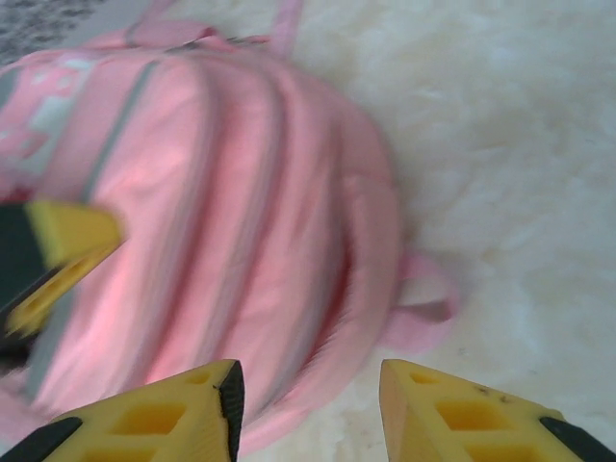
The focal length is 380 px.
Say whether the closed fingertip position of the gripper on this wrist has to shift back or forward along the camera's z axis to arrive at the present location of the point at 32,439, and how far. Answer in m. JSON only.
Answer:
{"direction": "back", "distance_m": 0.035}

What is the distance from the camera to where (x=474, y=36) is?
0.886ft

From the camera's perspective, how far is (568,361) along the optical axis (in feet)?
0.623

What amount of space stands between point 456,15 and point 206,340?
28.9 cm

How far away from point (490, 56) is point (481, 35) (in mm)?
21

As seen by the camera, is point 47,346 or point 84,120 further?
point 84,120

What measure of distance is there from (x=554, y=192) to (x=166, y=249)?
0.221m

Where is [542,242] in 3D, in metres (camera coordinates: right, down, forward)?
(0.132, 0.006, 0.211)

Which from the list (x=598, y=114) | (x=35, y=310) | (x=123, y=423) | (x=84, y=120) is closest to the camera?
(x=123, y=423)

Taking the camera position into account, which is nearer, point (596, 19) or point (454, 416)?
point (454, 416)

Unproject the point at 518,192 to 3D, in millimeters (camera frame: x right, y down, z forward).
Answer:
(126, -23, 225)

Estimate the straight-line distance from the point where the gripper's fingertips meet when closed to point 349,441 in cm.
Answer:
16.2

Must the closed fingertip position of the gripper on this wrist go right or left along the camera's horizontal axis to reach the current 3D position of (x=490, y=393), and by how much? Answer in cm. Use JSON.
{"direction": "right", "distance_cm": 3.4}

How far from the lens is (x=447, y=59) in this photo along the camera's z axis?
275 mm

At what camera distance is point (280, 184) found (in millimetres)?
214

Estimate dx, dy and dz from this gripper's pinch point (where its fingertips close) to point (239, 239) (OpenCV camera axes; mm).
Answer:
(-40, -31, 113)

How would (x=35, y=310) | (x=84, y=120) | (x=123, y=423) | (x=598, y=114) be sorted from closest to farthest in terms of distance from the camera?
(x=123, y=423) < (x=35, y=310) < (x=598, y=114) < (x=84, y=120)

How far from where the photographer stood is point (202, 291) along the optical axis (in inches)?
8.08

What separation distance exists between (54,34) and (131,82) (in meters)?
0.421

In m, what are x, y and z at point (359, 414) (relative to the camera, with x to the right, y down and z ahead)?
(0.030, 0.112, 0.228)

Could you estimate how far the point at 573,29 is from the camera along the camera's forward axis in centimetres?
23.9

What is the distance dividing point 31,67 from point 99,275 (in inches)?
9.31

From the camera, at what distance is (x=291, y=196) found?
0.699 ft

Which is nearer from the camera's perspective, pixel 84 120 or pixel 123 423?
pixel 123 423

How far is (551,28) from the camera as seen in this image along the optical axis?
24.6 centimetres

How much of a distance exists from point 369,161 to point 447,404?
7.72 inches

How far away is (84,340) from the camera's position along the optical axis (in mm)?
198
